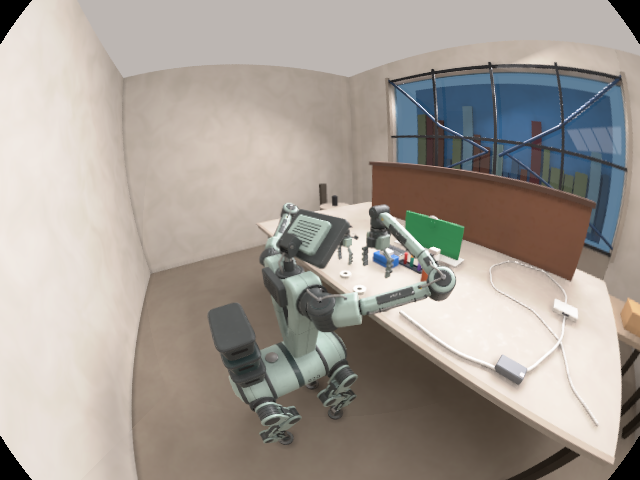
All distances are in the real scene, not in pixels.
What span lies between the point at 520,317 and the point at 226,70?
4.13 metres

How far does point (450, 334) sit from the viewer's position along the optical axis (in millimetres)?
763

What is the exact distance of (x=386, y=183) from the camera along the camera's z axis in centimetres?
230.2

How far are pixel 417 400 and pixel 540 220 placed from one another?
1.50m

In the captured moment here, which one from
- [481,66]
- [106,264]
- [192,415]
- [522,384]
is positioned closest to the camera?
[522,384]

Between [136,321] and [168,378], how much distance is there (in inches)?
35.94

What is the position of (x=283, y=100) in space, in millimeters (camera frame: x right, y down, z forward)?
(-588, -2245, 3129)

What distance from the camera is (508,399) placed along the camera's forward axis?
0.41 m

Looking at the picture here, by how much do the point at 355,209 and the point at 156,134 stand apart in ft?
9.60

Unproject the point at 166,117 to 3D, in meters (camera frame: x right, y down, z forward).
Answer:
(-2.131, -1.701, 2.304)

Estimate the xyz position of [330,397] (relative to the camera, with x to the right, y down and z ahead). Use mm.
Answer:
(50, 743, 887)

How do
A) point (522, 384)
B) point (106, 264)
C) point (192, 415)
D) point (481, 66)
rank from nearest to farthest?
point (522, 384), point (192, 415), point (106, 264), point (481, 66)

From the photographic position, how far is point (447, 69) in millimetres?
2004

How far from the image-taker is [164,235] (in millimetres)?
2791

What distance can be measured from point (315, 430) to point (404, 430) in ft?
1.73

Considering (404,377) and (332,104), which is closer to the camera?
(404,377)

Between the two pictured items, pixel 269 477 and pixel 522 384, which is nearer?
pixel 522 384

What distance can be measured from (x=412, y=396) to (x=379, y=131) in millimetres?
3660

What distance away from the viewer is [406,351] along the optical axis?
1.53 metres

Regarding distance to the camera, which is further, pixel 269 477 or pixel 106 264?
pixel 106 264

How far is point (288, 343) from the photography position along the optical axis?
2.885ft

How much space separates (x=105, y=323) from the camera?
1.07 meters

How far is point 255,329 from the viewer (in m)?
1.86
